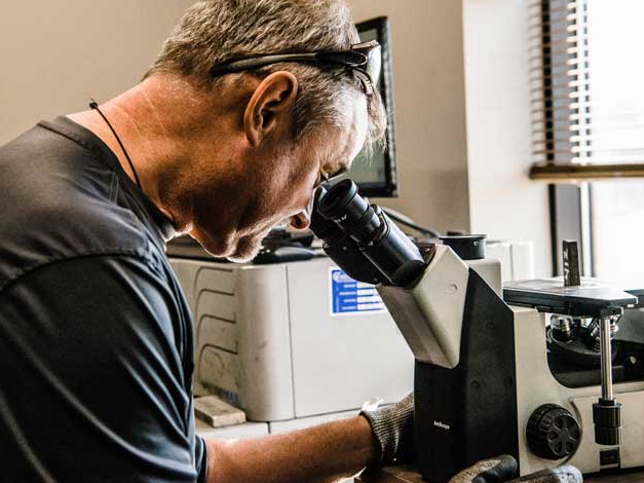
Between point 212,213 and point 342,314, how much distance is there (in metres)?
0.73

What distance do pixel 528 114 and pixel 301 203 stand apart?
122 centimetres

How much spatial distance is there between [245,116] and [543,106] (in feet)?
4.44

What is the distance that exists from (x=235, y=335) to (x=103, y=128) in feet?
2.72

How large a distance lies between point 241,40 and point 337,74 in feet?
0.43

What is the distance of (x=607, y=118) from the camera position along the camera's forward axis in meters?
2.11

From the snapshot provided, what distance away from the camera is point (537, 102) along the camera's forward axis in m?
2.24

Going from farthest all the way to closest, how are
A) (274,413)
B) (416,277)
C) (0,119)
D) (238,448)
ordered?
(0,119), (274,413), (238,448), (416,277)

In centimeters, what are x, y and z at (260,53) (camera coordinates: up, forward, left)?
(22, 105, 7)

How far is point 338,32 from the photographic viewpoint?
3.64 ft

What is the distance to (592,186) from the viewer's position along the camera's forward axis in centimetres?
224

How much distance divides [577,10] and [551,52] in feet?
0.39

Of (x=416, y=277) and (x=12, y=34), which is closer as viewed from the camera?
(x=416, y=277)

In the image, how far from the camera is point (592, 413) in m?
1.21

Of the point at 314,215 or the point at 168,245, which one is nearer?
the point at 314,215

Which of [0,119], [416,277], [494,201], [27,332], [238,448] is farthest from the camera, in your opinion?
[0,119]

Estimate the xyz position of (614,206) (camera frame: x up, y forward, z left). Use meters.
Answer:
(0.09, 2.21, -0.73)

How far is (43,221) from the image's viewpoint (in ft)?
2.81

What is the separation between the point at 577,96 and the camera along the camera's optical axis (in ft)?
7.11

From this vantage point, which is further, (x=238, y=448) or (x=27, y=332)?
(x=238, y=448)

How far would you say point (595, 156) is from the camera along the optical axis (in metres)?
2.14

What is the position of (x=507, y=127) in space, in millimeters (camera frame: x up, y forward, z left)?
(282, 2209, -461)

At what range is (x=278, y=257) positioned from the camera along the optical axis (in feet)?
5.80
